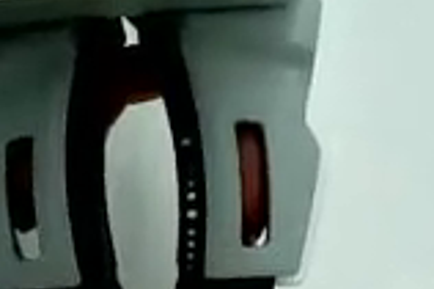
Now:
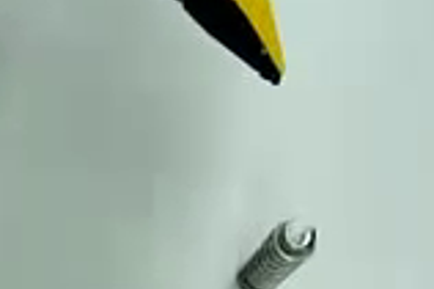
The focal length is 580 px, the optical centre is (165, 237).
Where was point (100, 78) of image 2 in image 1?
hidden
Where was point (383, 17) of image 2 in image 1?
out of view
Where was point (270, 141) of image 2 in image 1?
out of view
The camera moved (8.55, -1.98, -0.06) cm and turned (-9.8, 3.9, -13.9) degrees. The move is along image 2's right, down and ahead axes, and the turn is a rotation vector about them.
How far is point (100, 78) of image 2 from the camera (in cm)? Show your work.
Match in image 1: hidden, so can't triangulate
Depth ≈ 27.3 cm
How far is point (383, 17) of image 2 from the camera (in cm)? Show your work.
Match in image 1: out of view, so can't triangulate
Depth ≈ 31.1 cm
